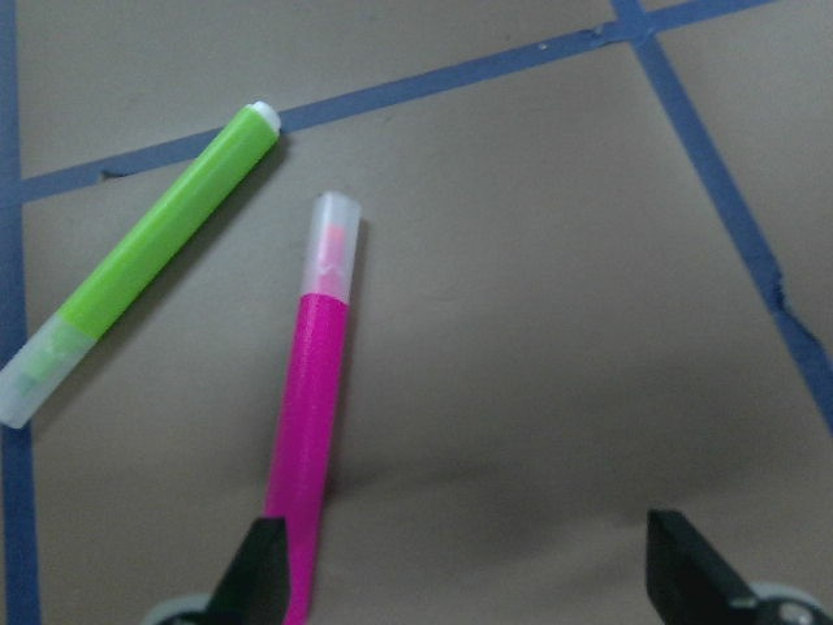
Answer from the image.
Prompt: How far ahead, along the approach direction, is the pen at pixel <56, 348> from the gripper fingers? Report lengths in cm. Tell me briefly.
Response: Roughly 3.2 cm.

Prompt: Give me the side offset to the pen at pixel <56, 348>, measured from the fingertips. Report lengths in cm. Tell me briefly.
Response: 12.4 cm left, roughly.

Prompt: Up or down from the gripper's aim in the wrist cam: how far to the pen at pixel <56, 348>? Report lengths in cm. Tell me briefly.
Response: Approximately 4.3 cm up.

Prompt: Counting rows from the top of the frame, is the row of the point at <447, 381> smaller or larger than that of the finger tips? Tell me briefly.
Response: The row number is smaller for the point at <447, 381>.

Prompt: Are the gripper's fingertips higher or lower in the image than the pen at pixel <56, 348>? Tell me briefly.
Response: In the image, the gripper's fingertips appear lower than the pen at pixel <56, 348>.

